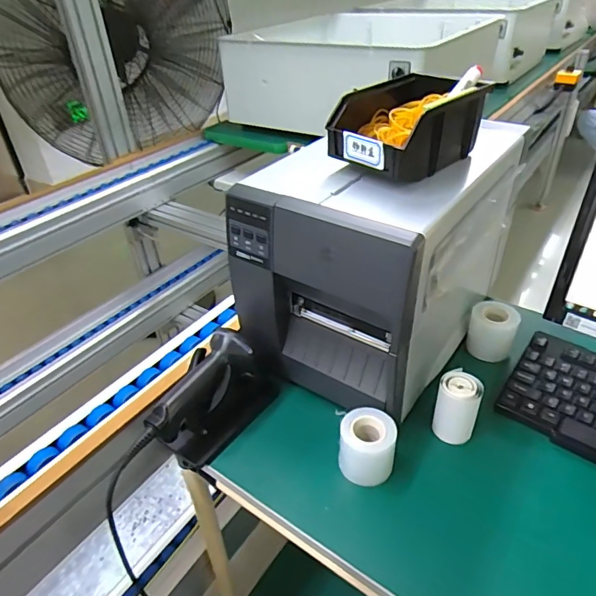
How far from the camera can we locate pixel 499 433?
56.6 cm

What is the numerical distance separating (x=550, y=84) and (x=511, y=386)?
1667 millimetres

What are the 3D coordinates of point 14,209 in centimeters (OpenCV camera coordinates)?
(-61.0, -19.0, 101.4)

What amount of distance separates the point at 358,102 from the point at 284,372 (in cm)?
33.4

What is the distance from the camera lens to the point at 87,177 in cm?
116.0

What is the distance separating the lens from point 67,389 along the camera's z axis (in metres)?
1.21

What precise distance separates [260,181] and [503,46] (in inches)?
54.60

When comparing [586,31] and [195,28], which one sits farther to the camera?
[586,31]

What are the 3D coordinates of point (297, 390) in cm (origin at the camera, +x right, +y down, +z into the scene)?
(0.0, 12.0, 61.0)

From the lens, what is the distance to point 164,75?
1.63 m

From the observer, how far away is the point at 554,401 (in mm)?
568

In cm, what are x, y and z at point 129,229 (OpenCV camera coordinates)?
(-48.5, -19.7, 135.2)

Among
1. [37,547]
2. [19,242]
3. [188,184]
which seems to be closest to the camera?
[37,547]

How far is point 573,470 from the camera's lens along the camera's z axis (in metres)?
0.52

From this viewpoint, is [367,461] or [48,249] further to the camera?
[48,249]

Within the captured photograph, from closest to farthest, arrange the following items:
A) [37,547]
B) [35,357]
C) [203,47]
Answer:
1. [37,547]
2. [35,357]
3. [203,47]

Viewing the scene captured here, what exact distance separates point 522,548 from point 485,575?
47mm

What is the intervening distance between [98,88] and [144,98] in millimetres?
476

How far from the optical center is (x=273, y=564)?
96.8cm

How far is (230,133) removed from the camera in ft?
4.96

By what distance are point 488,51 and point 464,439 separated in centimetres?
124.0

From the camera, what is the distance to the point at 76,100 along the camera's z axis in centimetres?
143.5

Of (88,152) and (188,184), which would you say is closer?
(188,184)
